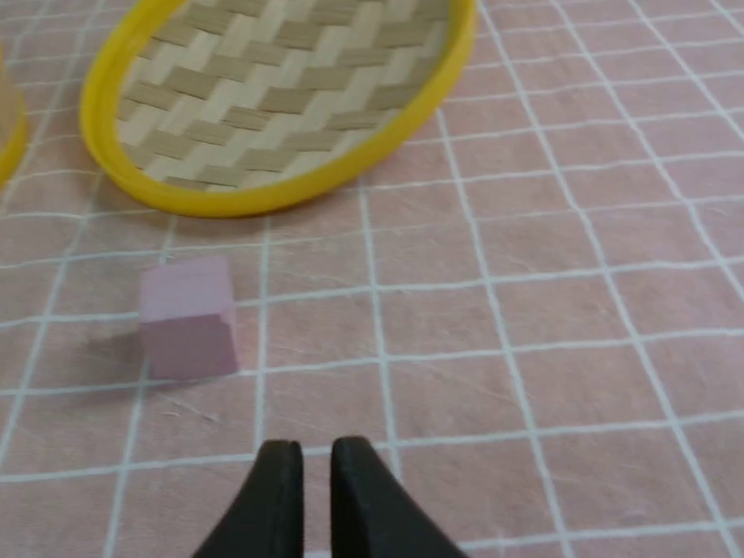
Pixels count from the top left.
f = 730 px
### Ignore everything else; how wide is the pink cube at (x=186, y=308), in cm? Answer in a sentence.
The pink cube at (x=186, y=308) measures 3.6 cm across.

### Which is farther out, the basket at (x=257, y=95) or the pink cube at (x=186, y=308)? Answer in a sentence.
Ranking the basket at (x=257, y=95) and the pink cube at (x=186, y=308) by depth, the farther comes out as the basket.

